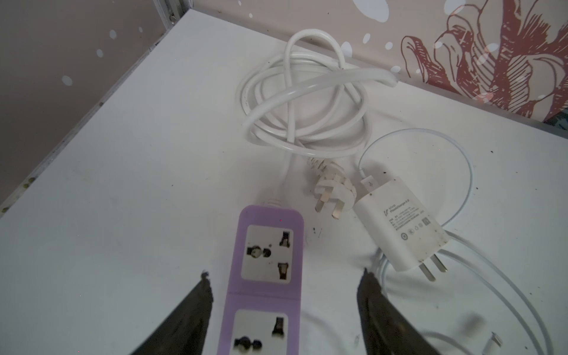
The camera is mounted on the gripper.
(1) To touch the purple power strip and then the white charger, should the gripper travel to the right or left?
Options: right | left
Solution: right
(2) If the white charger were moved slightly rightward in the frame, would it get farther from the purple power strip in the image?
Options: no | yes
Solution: yes
